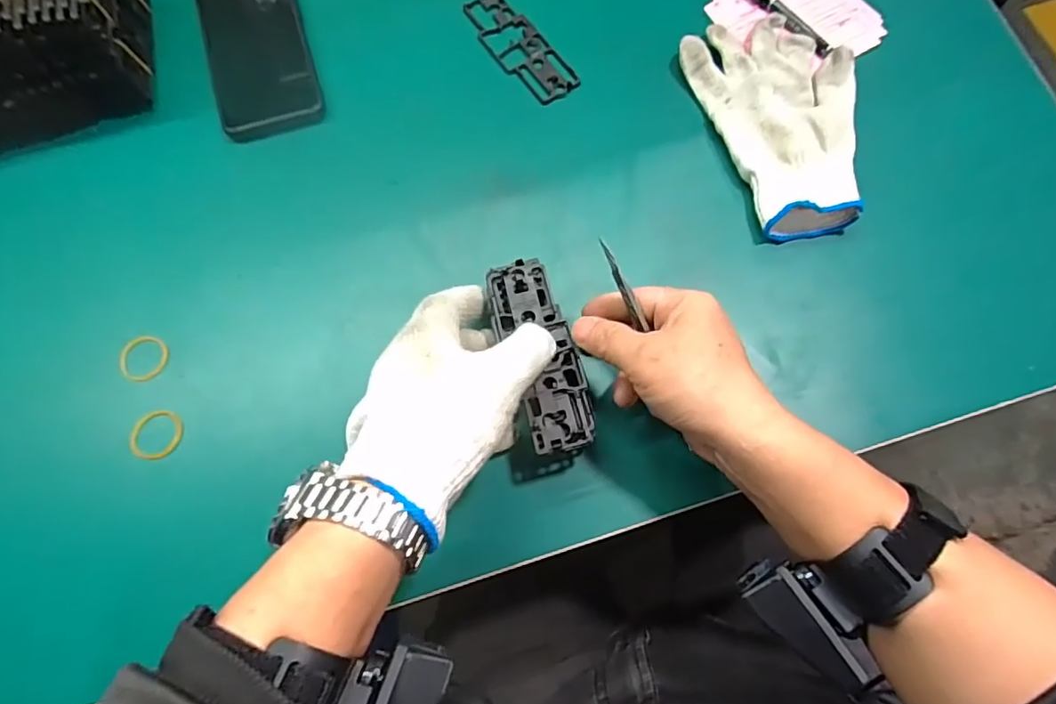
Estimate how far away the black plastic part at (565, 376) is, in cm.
35.8
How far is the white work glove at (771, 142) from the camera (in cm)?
44.1
